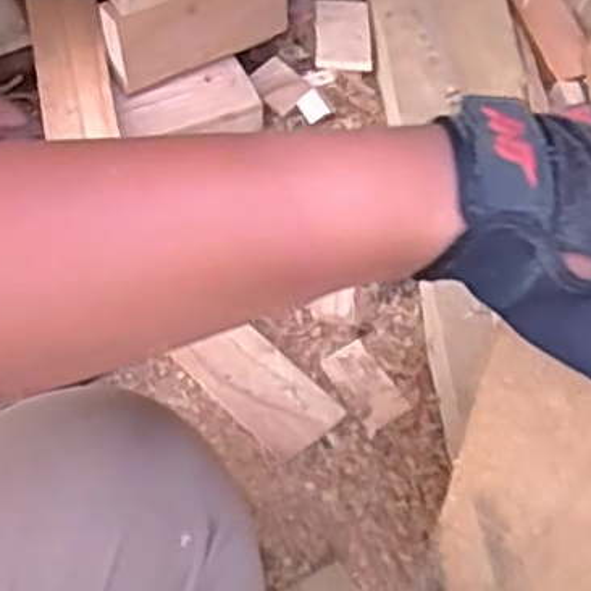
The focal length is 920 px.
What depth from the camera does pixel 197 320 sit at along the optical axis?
315mm

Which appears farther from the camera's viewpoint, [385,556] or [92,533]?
[385,556]

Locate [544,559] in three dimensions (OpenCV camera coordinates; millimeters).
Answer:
(125, 132, 462)

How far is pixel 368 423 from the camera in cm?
66.5

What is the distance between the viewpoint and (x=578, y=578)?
450 mm

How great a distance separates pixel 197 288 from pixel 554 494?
213 millimetres

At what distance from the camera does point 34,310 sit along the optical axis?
0.974ft

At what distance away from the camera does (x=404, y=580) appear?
0.611 m

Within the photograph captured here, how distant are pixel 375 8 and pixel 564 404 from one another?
1.807 feet

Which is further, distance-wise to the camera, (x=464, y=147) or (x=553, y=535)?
(x=553, y=535)

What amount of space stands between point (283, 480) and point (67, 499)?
0.236 m

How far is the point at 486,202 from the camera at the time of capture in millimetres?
286

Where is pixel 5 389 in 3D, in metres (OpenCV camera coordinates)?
(-0.102, 0.033, 0.318)

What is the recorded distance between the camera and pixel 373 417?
26.35 inches

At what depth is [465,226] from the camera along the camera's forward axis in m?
0.290

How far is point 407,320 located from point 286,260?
16.51 inches

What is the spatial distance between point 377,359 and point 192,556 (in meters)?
0.281

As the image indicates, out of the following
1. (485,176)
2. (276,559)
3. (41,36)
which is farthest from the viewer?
(41,36)

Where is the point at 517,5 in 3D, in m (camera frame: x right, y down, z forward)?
(0.204, -0.267, 0.885)

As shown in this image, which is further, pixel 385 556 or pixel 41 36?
pixel 41 36

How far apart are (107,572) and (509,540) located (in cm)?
20.1

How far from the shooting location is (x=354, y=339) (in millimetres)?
701

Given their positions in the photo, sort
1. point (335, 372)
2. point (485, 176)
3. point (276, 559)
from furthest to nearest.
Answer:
point (335, 372) > point (276, 559) > point (485, 176)
